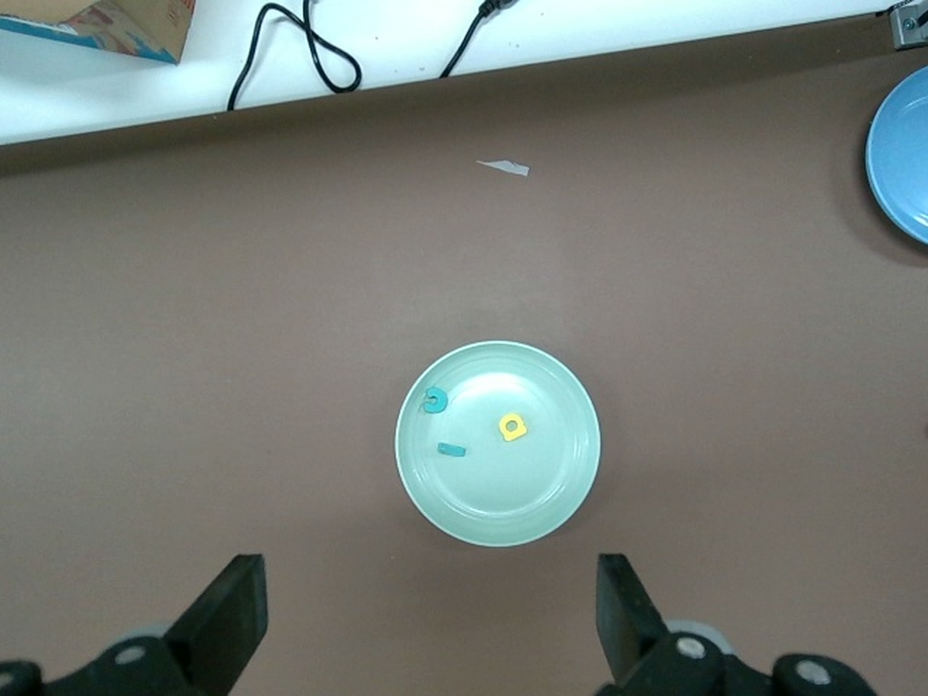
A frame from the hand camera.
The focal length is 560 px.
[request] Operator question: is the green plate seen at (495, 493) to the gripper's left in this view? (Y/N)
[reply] N
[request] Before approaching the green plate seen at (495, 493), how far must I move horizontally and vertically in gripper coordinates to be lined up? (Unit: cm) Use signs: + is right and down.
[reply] (3.6, 11.0)
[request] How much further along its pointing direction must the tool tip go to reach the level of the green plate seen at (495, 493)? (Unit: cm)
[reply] 38.6
